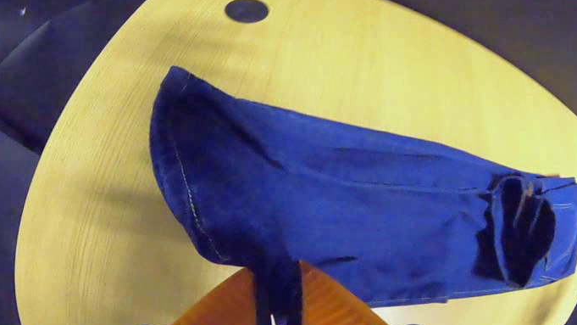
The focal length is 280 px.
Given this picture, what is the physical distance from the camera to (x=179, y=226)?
0.643ft

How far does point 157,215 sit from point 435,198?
251 mm

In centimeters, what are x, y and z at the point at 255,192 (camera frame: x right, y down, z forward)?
(-2.6, 2.7, 20.9)

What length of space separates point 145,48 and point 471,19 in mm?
442

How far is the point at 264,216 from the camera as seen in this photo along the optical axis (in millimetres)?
206

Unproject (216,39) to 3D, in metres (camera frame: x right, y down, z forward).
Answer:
(-0.077, -0.148, 0.255)

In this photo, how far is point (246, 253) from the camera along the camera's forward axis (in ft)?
0.62

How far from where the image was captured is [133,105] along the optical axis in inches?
8.59

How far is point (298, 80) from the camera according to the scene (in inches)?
10.09

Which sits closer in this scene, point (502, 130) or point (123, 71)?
point (123, 71)

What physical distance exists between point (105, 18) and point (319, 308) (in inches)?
20.50

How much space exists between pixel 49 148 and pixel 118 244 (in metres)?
0.13

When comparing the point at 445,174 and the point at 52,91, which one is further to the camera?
the point at 52,91

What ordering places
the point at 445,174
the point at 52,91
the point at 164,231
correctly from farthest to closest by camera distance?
the point at 52,91
the point at 445,174
the point at 164,231

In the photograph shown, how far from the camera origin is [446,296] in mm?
209

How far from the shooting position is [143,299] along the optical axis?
171 mm

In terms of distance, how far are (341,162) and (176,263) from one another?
0.16m

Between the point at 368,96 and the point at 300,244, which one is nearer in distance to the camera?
the point at 300,244

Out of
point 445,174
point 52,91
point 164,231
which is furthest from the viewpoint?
point 52,91

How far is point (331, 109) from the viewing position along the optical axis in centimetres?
25.3

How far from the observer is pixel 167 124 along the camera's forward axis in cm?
21.1

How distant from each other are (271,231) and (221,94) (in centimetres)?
13.6

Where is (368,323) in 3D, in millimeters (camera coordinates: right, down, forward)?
(29, 67, 80)
